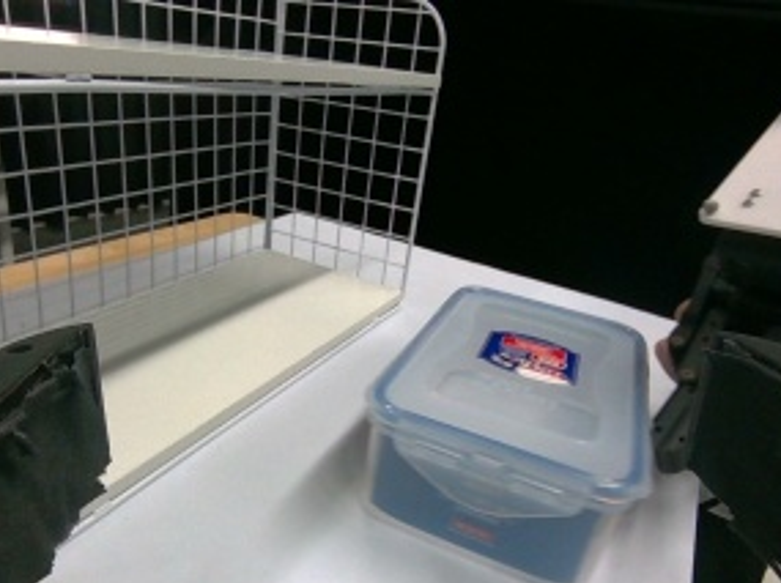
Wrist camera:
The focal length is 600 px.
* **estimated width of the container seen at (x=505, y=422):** 12.5 centimeters
